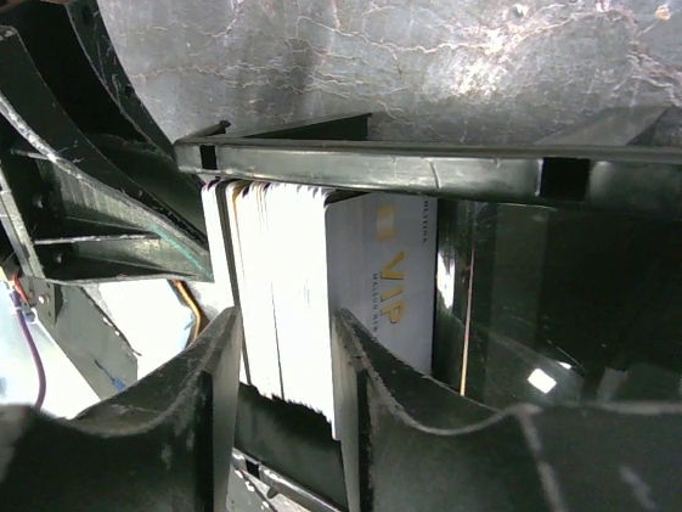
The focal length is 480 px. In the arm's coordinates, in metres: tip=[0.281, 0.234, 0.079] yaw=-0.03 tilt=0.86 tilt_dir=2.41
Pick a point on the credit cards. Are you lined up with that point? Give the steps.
Credit cards: at (384, 273)
Spot straight below the gripper: (302, 308)
Offset right in the picture ≈ 0.020 m
Offset up in the picture ≈ 0.012 m
Picture right, in the arm's axes = (cos(yaw), sin(yaw)) = (cos(-0.03), sin(-0.03)) = (1.000, -0.030)
Picture up, in the arm's axes = (-sin(yaw), cos(yaw)) = (0.030, 1.000)
Move = offset right × picture right + offset up × picture up = 0.020 × (1.000, -0.030) + 0.012 × (0.030, 1.000) = (0.020, 0.011) m
Target = tip + move = (0.281, 0.234) + (0.020, 0.011) = (0.301, 0.245) m
Distance to move = √(0.020² + 0.011²) = 0.023 m
Lined up (within 0.02 m)? 0.023 ≥ 0.02, so no
